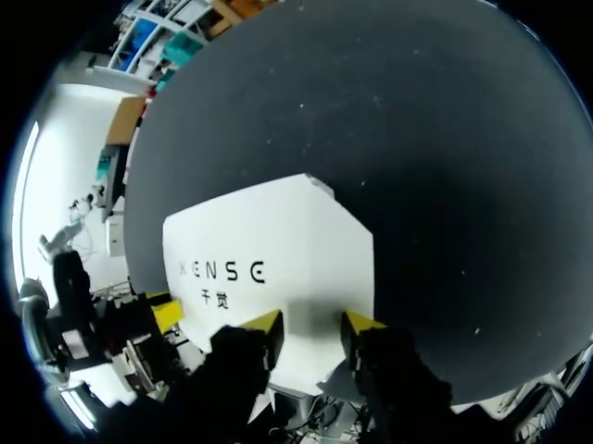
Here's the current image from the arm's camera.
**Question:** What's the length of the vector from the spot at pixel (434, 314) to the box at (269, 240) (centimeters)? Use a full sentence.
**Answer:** The direct distance between the spot at pixel (434, 314) and the box at (269, 240) works out to 13.3 cm.

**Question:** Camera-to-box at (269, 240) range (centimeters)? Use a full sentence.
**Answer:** The distance from the camera to the box at (269, 240) is 12.2 cm.

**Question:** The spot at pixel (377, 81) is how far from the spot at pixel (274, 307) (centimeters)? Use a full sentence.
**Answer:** Taking depth into account, the spot at pixel (274, 307) and the spot at pixel (377, 81) are 20.4 cm apart.

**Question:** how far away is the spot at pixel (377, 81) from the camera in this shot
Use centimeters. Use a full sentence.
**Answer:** The camera's distance to the spot at pixel (377, 81) comes out to 12.5 cm.

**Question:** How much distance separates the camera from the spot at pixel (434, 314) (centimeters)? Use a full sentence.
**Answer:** From the lens, the spot at pixel (434, 314) is about 11.7 cm away.

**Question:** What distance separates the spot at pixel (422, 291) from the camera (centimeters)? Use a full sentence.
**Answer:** The z-distance from the camera to the spot at pixel (422, 291) is 12.1 cm.

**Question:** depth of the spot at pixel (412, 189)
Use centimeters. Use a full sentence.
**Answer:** In camera coordinates, the spot at pixel (412, 189) has a depth of 12.3 cm.

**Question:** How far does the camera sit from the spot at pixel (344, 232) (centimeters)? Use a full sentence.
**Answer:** In camera coordinates, the spot at pixel (344, 232) has a depth of 11.1 cm.

